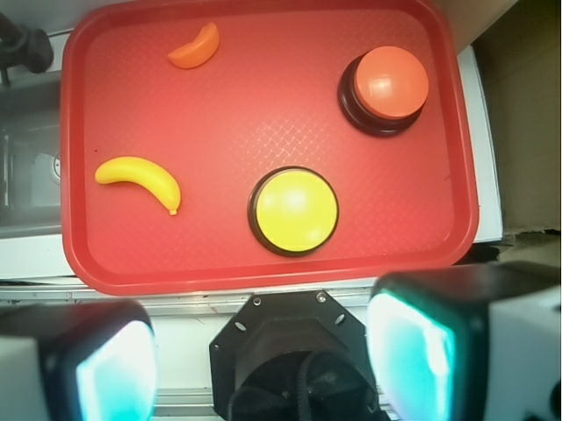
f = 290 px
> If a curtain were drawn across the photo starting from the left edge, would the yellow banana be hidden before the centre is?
yes
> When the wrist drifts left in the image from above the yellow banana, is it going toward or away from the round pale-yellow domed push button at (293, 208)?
away from
